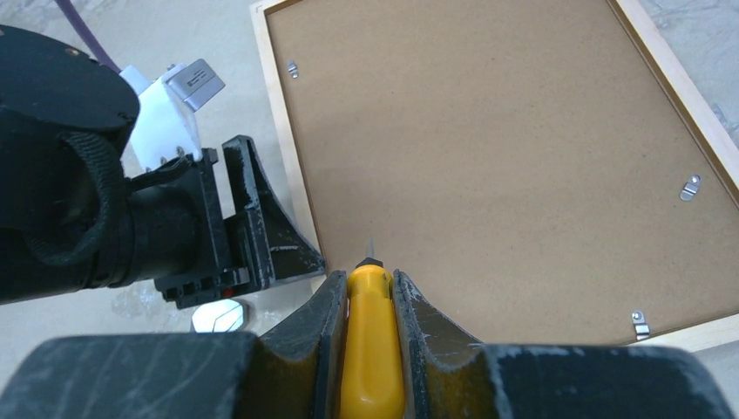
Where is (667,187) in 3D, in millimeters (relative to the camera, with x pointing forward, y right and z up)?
(284, 221, 21)

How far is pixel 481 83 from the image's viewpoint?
13.23 inches

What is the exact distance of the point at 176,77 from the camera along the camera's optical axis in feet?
0.78

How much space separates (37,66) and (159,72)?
0.35 metres

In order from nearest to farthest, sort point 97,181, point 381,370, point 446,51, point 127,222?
1. point 381,370
2. point 97,181
3. point 127,222
4. point 446,51

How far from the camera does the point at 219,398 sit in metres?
0.03

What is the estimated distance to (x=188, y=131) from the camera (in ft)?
0.76

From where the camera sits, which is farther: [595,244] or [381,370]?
[595,244]

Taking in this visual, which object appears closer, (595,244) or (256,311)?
(595,244)

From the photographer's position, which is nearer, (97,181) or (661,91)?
(97,181)

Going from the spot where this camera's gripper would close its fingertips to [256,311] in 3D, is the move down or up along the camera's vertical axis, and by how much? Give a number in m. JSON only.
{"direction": "down", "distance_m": 0.059}

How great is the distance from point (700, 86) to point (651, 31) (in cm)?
6.0

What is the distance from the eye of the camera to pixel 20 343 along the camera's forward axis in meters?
0.38

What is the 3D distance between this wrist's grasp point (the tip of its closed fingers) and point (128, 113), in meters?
0.12

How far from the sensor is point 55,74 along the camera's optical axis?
140 mm

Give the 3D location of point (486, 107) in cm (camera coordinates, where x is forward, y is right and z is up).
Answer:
(32.9, 9.6, 9.3)

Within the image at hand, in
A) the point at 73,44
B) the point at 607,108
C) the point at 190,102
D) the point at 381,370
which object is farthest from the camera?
the point at 73,44

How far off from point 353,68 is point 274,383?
36.4cm

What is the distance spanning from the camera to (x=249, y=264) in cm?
23.2

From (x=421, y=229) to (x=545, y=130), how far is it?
13.2 centimetres

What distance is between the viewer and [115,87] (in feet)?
0.51

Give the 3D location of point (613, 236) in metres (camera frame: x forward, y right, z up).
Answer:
(0.283, 0.179, -0.017)

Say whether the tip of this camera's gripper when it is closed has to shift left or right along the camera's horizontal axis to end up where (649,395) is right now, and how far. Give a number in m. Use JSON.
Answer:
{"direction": "right", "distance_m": 0.025}

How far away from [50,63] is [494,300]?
0.951ft

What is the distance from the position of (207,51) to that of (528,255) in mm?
404

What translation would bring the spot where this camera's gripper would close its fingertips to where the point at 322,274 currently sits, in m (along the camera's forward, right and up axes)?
(0.156, -0.041, -0.022)

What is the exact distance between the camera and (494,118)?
1.068 ft
